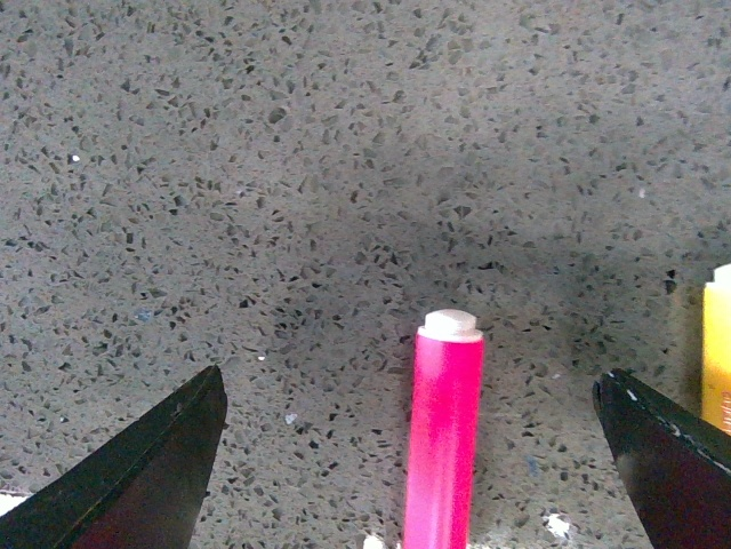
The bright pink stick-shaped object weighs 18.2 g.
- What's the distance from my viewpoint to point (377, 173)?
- around 11.1 centimetres
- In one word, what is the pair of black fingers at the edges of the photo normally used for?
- Grasping
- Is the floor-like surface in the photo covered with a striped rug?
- No, it isn't
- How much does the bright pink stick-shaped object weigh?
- 18.2 g
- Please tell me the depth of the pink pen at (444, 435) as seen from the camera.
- around 10.1 centimetres
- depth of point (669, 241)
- around 10.8 centimetres
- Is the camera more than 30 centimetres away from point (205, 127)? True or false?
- false
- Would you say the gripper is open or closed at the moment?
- The gripper is open.
